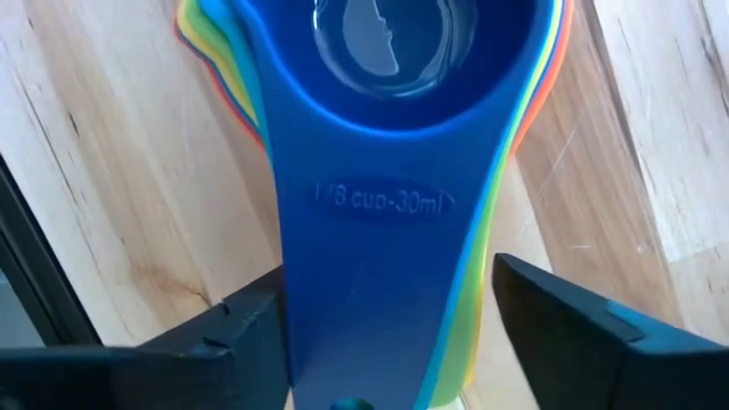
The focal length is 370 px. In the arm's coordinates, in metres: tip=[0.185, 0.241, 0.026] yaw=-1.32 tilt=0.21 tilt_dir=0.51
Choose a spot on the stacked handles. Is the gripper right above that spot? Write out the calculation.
Stacked handles: pixel (382, 284)
Spot straight below the gripper: (407, 268)
Offset right in the picture: about -0.007 m
Offset up in the picture: about 0.007 m (as if seen from straight overhead; perspective puts the point's pixel below the landing spot)
Picture right, in the arm's axes = (cos(yaw), sin(yaw)) = (cos(-1.32), sin(-1.32)) = (0.248, -0.969)
Picture up, in the arm's axes = (-sin(yaw), cos(yaw)) = (0.969, 0.248)
Move = offset right * picture right + offset up * picture up = -0.007 * (0.248, -0.969) + 0.007 * (0.969, 0.248) = (0.005, 0.009) m
New position = tip + move = (0.185, 0.241) + (0.005, 0.009) = (0.190, 0.250) m
Length of the move = sqrt(0.005^2 + 0.009^2) = 0.010 m
Lined up (within 0.02 m)? 0.010 < 0.02, so yes
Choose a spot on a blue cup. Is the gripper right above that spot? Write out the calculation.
Blue cup: pixel (392, 68)
Spot straight below the gripper: (407, 268)
Offset right in the picture: about -0.005 m
Offset up in the picture: about 0.051 m
Picture right, in the arm's axes = (cos(yaw), sin(yaw)) = (cos(-1.32), sin(-1.32)) = (0.248, -0.969)
Picture up, in the arm's axes = (-sin(yaw), cos(yaw)) = (0.969, 0.248)
Move = offset right * picture right + offset up * picture up = -0.005 * (0.248, -0.969) + 0.051 * (0.969, 0.248) = (0.048, 0.017) m
New position = tip + move = (0.185, 0.241) + (0.048, 0.017) = (0.233, 0.258) m
Length of the move = sqrt(0.048^2 + 0.017^2) = 0.051 m
Lined up (within 0.02 m)? 0.051 >= 0.02, so no
